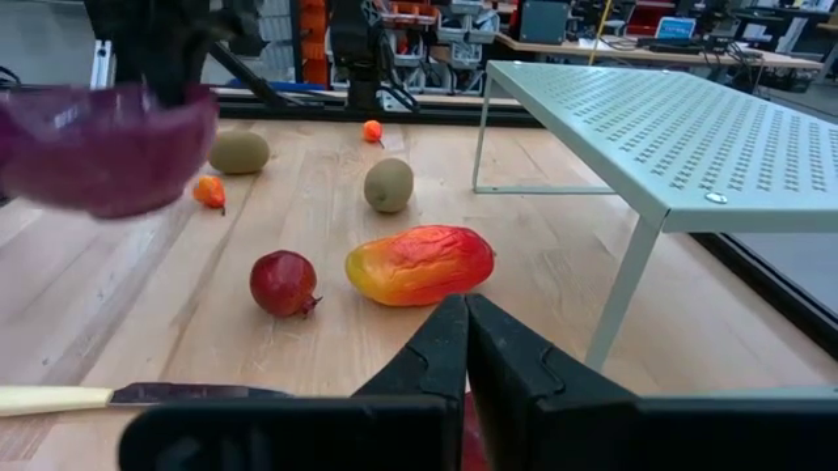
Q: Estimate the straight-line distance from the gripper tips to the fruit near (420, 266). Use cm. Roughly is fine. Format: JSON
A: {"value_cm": 22}
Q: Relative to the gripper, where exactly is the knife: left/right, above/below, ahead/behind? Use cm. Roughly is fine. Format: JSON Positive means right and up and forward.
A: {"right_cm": -24, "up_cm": -12, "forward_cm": 10}
